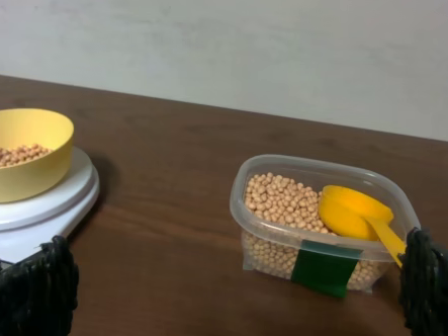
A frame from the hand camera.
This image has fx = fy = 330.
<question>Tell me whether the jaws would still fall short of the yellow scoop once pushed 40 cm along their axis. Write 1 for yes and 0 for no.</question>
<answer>0</answer>
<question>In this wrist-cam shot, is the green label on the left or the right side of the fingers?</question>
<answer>right</answer>
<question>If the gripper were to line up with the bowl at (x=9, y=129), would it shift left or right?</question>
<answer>left</answer>
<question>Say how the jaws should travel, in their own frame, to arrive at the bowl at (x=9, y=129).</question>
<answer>23.8 cm left, 4.8 cm down, 25.2 cm forward</answer>
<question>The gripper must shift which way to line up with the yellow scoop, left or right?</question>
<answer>right</answer>
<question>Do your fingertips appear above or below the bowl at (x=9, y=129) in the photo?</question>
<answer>below</answer>
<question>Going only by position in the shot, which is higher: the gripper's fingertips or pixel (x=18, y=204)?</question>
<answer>pixel (x=18, y=204)</answer>
